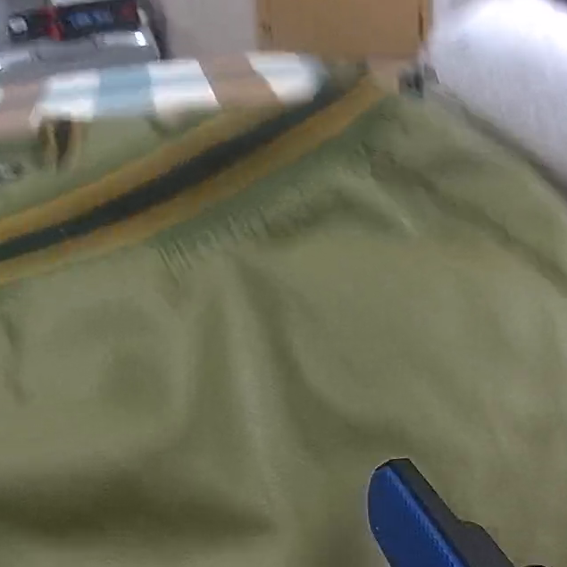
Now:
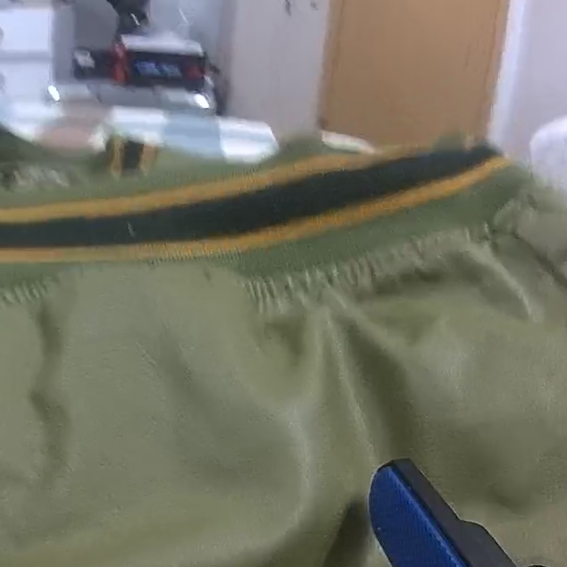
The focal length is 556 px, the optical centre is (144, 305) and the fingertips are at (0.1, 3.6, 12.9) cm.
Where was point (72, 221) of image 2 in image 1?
[15, 239]
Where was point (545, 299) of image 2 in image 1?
[421, 214]
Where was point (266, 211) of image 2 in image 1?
[172, 185]
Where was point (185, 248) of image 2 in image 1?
[110, 238]
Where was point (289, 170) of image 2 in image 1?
[186, 145]
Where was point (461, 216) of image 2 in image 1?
[339, 152]
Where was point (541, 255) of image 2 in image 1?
[415, 172]
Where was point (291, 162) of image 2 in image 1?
[189, 133]
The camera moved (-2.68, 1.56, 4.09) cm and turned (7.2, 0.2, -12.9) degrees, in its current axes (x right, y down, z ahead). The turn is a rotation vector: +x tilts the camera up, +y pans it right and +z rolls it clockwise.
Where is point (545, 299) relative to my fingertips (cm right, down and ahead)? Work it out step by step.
Match in image 1: (421, 214)
Lens distortion: too large to triangulate
Depth by eye ≈ 14.5 cm
Right of the camera ≈ 12.9 cm
Down from the camera ≈ -0.2 cm
Offset = (right, down, depth) - fingertips = (12.9, -0.2, 14.5) - (0.1, 3.6, 12.9) = (12.8, -3.8, 1.6) cm
Between the fingers? no
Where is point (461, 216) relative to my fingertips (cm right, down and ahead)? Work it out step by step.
Match in image 1: (339, 152)
Lens distortion: too large to triangulate
Depth by eye ≈ 17.4 cm
Right of the camera ≈ 11.4 cm
Down from the camera ≈ -3.2 cm
Offset = (right, down, depth) - fingertips = (11.4, -3.2, 17.4) - (0.1, 3.6, 12.9) = (11.3, -6.8, 4.5) cm
Between the fingers? no
